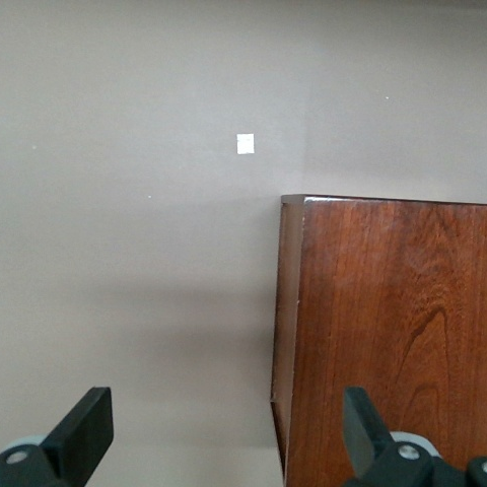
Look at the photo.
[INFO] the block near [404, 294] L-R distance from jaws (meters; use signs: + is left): -0.17
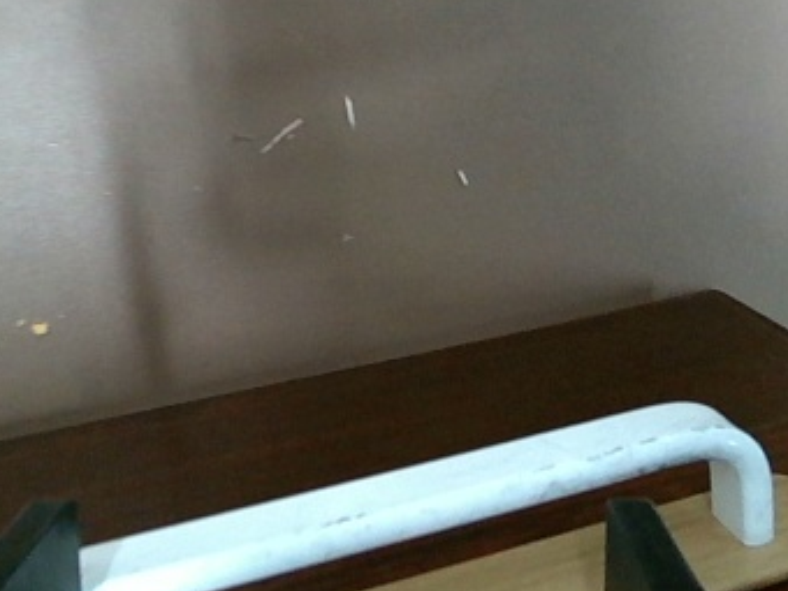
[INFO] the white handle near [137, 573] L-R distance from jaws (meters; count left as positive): 0.03
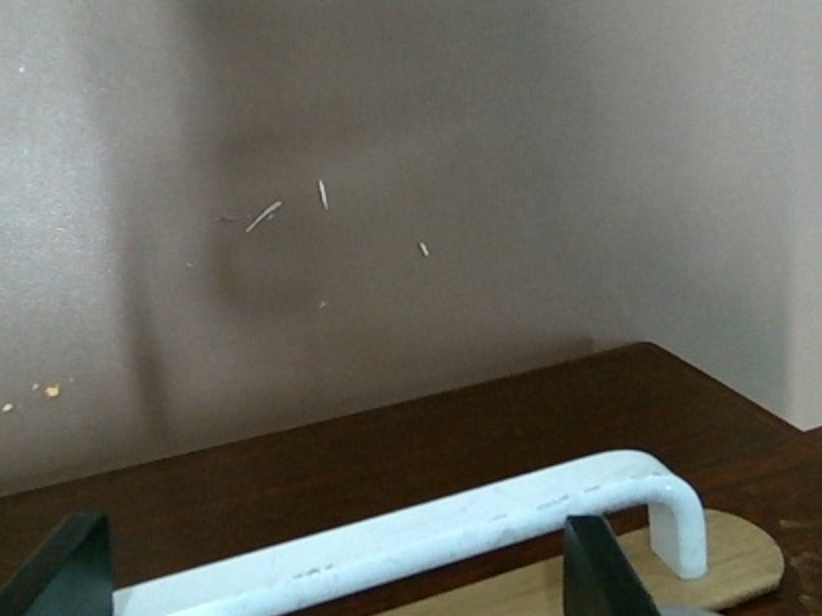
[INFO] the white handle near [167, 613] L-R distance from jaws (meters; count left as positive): 0.03
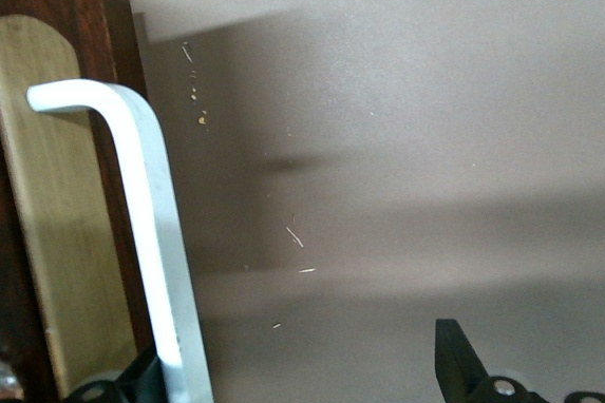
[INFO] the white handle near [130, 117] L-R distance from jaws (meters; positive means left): 0.05
